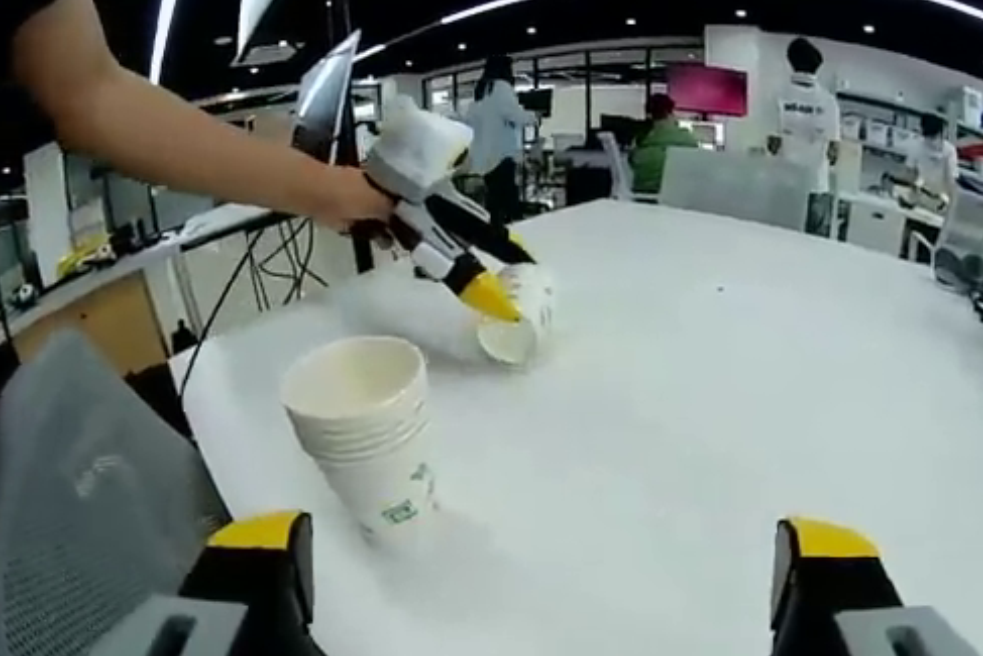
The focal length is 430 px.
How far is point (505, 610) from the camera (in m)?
0.184
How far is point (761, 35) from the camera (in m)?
3.572
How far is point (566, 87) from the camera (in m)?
5.015
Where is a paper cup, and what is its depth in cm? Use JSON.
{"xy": [513, 344], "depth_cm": 38.1}
